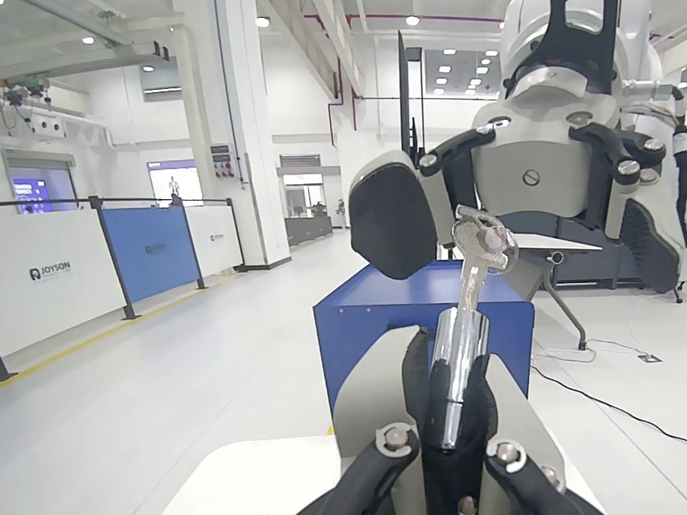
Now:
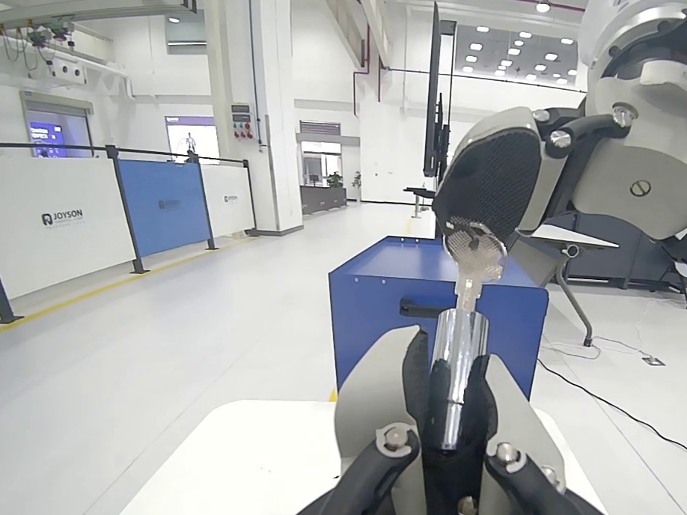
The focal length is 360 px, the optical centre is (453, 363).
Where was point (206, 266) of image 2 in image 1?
[196, 306]
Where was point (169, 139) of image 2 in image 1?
[152, 185]
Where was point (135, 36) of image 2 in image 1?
[111, 87]
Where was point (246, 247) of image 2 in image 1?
[235, 283]
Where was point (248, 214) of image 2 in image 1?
[235, 251]
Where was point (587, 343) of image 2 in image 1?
[582, 347]
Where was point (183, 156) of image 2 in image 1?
[167, 200]
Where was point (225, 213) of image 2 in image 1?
[212, 252]
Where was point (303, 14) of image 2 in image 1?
[274, 53]
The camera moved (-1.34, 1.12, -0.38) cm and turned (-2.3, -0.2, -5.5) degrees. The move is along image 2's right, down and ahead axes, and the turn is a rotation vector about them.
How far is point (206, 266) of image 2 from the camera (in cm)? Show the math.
Same point in image 1: (196, 306)
Lens distortion: too large to triangulate
Depth by eye ≈ 386.5 cm
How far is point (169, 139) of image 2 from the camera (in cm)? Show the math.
Same point in image 1: (152, 185)
Lens distortion: too large to triangulate
Depth by eye ≈ 474.2 cm
